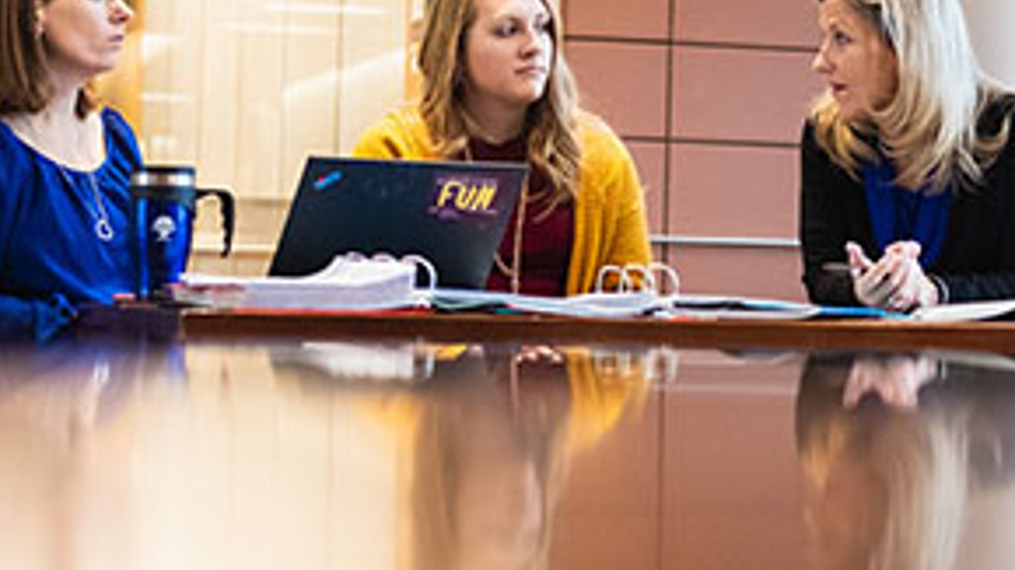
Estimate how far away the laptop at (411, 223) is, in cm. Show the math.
Edge pixels: (286, 215), (510, 231)
True size ≈ 22.7 cm
Size in the image = √((510 - 286)² + (231 - 215)²) = 225 px
Focal length ≈ 2310 px
Distance from the camera = focal length × true size / size in the image = 2310 × 22.7 / 225 = 233.1 cm
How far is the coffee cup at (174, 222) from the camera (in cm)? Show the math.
Edge pixels: (167, 164), (167, 297)
True size ≈ 13.5 cm
Size in the image = 297 - 164 = 133 px
Distance from the camera = focal length × true size / size in the image = 2310 × 13.5 / 133 = 234.5 cm
